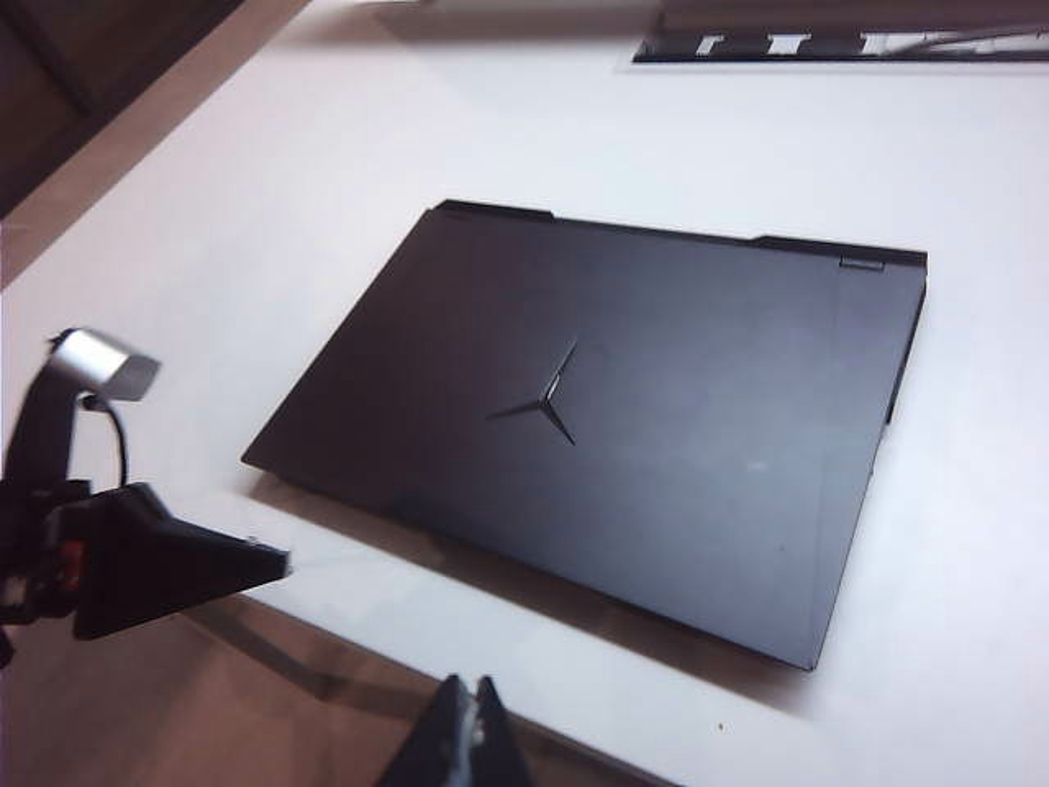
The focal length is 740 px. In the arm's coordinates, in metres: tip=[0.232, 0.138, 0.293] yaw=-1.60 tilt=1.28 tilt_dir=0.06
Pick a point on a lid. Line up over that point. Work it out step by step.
Lid: at (608, 412)
Where the gripper would land: below the picture
Gap right in the picture ~ -0.024 m
Gap up in the picture ~ 0.237 m
Picture right, in the arm's axes = (cos(yaw), sin(yaw)) = (cos(-1.60), sin(-1.60)) = (-0.029, -1.000)
Picture up, in the arm's axes = (-sin(yaw), cos(yaw)) = (1.000, -0.029)
Move = gap right * picture right + gap up * picture up = -0.024 * (-0.029, -1.000) + 0.237 * (1.000, -0.029) = (0.238, 0.017) m
Goal = tip + move = (0.232, 0.138) + (0.238, 0.017) = (0.470, 0.155) m
Distance to move = sqrt(0.238**2 + 0.017**2) = 0.239 m
Lined up before the move (within 0.02 m)? 0.239 >= 0.02, so no
